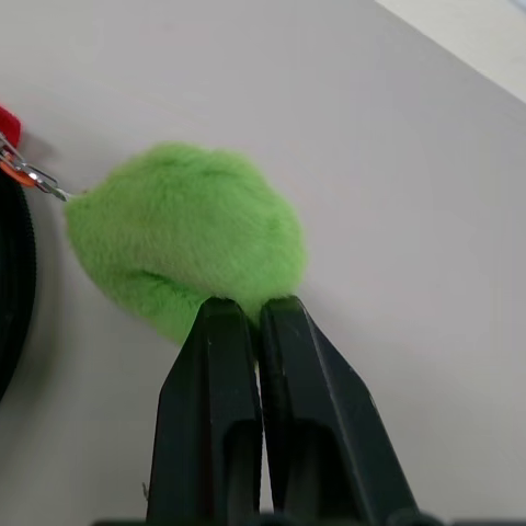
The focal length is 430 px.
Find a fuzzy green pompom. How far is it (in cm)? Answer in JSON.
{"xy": [185, 225], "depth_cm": 8.7}
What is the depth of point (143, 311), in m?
0.099
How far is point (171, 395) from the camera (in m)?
0.068
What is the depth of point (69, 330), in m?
0.131
